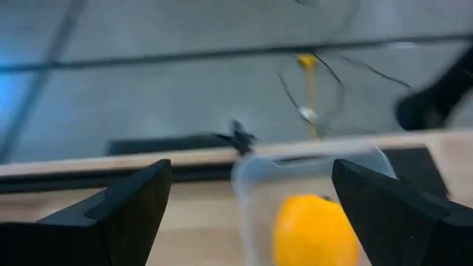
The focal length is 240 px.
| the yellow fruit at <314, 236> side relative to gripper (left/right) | right |
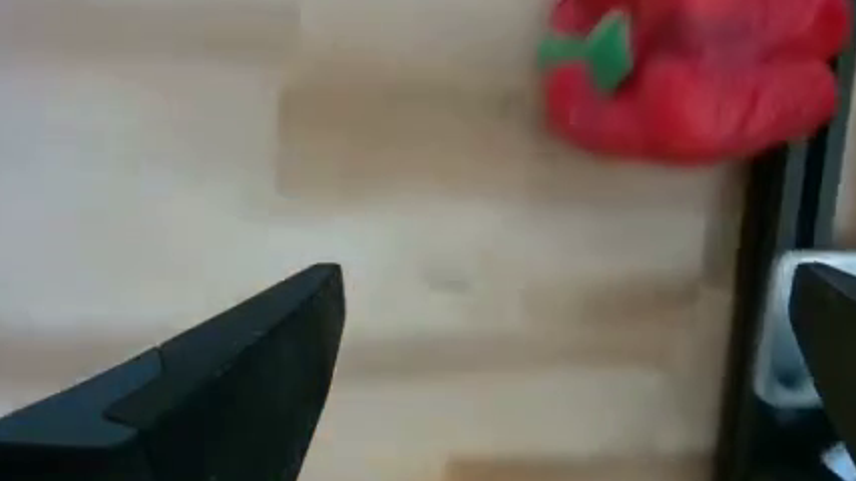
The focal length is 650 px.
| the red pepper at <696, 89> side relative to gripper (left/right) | right |
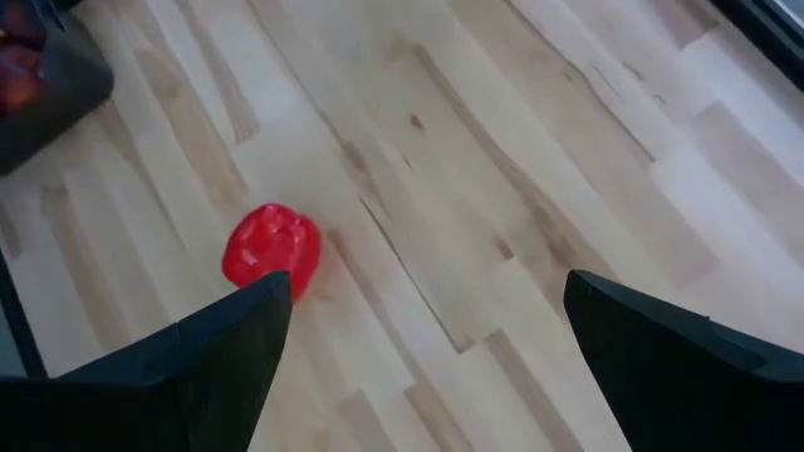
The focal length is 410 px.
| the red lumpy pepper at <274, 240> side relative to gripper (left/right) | left |
